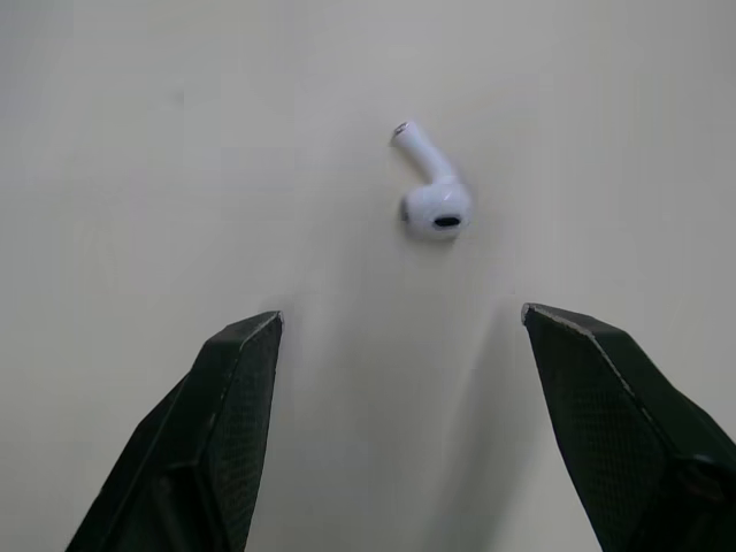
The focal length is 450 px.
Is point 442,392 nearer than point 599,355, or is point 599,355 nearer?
point 599,355

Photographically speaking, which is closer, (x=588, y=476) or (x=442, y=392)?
(x=588, y=476)

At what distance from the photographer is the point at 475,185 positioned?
4.59 inches

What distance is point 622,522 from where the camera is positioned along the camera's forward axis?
6.6 cm

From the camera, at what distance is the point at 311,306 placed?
0.111m

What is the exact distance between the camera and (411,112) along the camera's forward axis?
115 millimetres

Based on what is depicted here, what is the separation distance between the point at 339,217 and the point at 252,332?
0.126ft

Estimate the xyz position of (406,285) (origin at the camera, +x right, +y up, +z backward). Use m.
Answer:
(0.009, -0.002, -0.115)

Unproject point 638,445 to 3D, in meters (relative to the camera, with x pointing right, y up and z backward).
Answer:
(0.037, -0.023, -0.061)

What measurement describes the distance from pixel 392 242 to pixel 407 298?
1.5cm

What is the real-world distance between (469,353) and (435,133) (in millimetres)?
57

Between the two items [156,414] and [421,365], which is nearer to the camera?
[156,414]

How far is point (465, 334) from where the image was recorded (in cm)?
11.6

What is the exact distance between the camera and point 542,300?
0.384 feet

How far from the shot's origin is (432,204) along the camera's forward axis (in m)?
0.111

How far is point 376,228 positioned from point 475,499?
0.073m

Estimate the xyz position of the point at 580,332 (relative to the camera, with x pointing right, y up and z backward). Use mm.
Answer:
(37, -9, -78)

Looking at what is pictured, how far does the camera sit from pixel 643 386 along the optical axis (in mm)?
64

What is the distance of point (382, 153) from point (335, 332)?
1.85 inches

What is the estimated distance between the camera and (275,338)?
110mm
